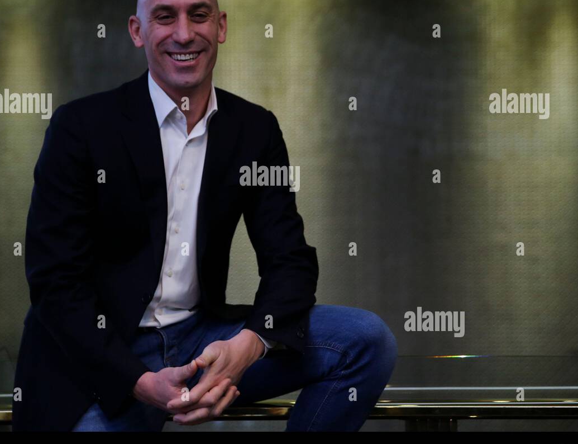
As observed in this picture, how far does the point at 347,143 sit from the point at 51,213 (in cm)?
217

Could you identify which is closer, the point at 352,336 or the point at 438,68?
the point at 352,336

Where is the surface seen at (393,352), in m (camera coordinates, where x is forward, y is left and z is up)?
(1.50, -0.19, -0.24)

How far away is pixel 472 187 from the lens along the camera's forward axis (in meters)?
3.53

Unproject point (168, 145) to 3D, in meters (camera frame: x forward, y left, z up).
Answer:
(1.63, 0.24, 0.15)

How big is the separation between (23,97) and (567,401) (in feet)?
8.67

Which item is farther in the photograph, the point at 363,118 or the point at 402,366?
the point at 363,118

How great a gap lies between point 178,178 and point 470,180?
2170 mm

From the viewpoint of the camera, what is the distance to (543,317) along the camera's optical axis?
358 cm

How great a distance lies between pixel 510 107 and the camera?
354 centimetres

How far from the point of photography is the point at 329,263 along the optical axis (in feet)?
11.5

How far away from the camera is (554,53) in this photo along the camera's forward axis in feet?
11.6

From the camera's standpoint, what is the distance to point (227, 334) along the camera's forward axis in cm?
154

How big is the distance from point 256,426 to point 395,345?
1489mm

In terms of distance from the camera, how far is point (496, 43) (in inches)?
138

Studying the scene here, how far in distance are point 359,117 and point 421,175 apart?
368 millimetres

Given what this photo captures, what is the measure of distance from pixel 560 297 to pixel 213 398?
8.46 feet

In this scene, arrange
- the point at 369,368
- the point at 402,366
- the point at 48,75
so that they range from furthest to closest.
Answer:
the point at 48,75 → the point at 402,366 → the point at 369,368

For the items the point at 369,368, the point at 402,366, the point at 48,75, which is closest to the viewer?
the point at 369,368

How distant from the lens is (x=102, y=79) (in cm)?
343

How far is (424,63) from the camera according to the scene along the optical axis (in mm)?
3496

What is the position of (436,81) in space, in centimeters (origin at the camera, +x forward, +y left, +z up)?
(351, -64, 61)

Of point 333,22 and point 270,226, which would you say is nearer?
point 270,226
